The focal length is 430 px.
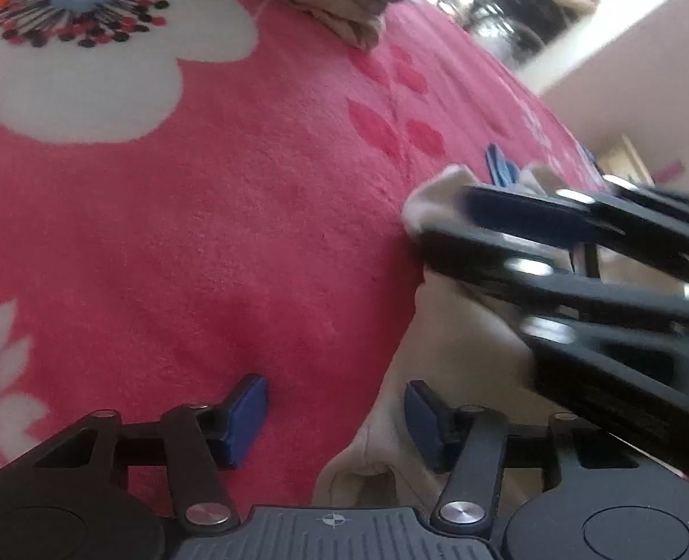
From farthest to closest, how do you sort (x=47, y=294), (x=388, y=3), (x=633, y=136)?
(x=633, y=136)
(x=388, y=3)
(x=47, y=294)

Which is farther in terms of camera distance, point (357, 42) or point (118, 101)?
point (357, 42)

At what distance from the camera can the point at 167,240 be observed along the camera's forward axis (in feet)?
0.50

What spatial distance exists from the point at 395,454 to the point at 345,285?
81 millimetres

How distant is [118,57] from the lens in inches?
6.95

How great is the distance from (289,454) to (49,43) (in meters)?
0.22

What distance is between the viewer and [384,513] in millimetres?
63

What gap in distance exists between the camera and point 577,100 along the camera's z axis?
4.887 feet

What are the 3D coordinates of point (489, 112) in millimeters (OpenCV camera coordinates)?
(172, -198, 467)

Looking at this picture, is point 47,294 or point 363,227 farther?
point 363,227

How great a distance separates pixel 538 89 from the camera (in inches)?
61.12

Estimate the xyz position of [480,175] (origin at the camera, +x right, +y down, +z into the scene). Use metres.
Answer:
(0.120, -0.092, 0.361)

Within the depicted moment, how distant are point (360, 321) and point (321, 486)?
76 millimetres

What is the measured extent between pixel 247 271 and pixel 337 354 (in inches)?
1.95

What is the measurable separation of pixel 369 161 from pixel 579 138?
174.7 cm

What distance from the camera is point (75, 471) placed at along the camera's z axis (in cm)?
6.3

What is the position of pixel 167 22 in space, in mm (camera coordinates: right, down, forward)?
(-104, -153, 209)

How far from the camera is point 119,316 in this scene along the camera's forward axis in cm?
12.9

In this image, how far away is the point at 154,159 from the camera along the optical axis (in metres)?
0.16

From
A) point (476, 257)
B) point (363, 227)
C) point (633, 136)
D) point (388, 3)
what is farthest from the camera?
point (633, 136)

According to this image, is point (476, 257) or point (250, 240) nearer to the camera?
point (476, 257)

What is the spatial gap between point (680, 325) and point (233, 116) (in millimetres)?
207

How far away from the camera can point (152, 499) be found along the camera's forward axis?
0.10 m
